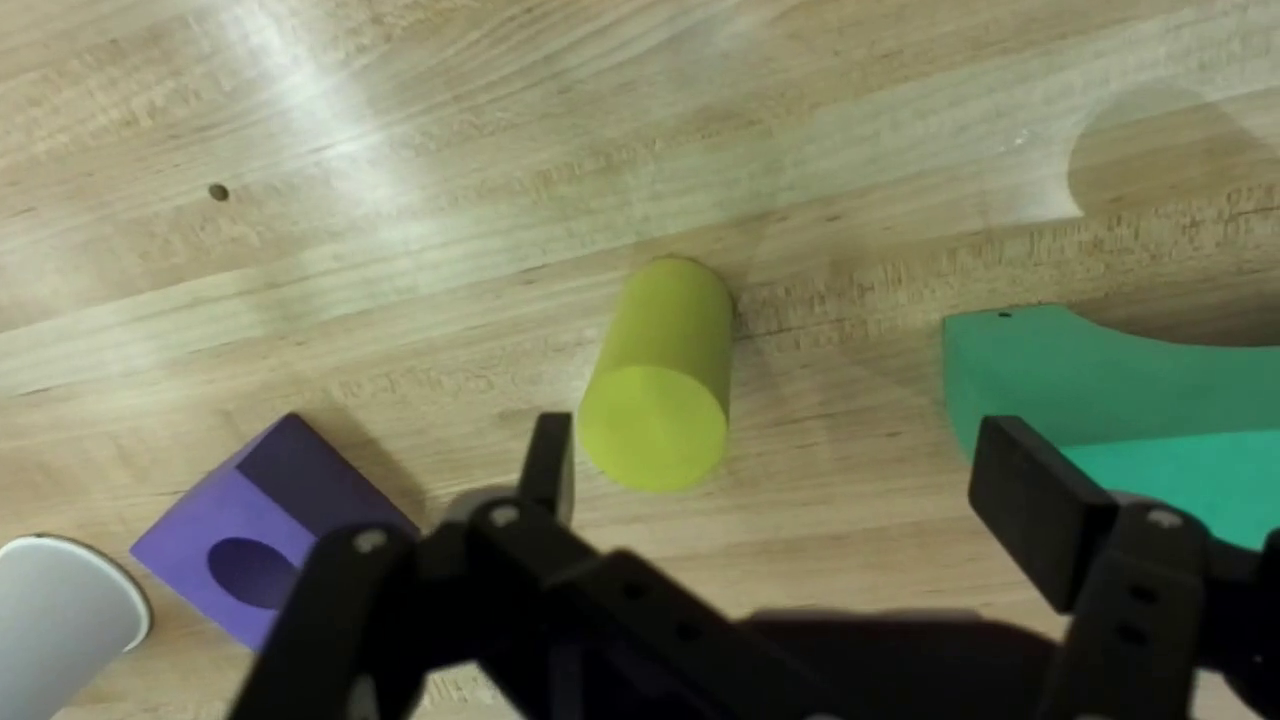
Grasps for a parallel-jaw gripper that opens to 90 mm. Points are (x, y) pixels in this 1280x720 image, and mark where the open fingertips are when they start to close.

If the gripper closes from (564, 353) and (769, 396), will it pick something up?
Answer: Yes

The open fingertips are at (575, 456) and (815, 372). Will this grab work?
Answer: Yes

